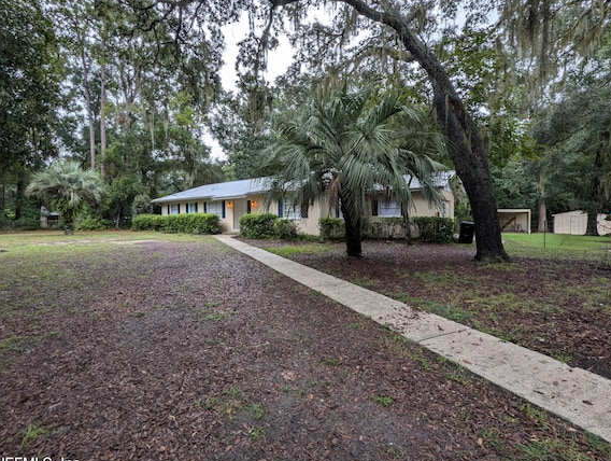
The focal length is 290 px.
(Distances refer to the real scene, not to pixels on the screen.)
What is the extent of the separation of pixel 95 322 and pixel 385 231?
11815 mm

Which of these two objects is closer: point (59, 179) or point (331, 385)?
point (331, 385)

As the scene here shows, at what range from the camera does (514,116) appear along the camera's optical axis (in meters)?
9.77

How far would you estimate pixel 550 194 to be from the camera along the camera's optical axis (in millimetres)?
19534

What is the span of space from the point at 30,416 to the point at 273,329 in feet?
7.57

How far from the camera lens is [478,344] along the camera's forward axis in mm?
3346

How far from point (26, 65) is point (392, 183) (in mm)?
6858

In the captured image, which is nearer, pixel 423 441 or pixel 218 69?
pixel 423 441

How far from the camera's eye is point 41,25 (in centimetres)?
482

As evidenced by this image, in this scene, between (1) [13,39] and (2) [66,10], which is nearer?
(1) [13,39]

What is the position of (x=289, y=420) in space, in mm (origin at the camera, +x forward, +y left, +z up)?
(2092, 118, -1362)

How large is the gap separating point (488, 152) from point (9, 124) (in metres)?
11.8

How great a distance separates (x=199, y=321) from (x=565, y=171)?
20486mm

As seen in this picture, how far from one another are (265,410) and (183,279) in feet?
15.1

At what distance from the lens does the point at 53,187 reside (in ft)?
52.7

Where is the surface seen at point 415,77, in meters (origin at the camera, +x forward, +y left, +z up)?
(8.63, -3.20, 4.49)

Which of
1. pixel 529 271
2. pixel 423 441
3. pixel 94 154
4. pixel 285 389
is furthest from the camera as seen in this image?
pixel 94 154

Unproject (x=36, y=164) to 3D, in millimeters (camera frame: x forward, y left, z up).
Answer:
(5225, 5130, 1257)

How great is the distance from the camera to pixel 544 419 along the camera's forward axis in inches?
85.3

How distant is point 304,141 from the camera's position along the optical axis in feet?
23.1

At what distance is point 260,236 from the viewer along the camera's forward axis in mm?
14534

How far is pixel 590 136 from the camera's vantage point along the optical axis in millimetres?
13077

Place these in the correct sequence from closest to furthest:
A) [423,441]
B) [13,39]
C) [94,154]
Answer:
[423,441], [13,39], [94,154]
